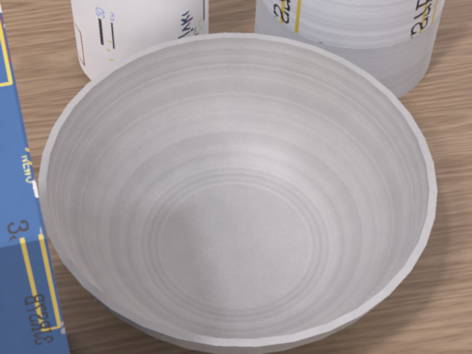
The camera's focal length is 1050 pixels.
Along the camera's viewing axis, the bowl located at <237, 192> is 46cm out.
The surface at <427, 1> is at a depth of 46cm.
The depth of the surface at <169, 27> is 46cm.
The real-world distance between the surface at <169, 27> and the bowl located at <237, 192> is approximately 8cm.
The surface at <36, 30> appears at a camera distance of 52cm.
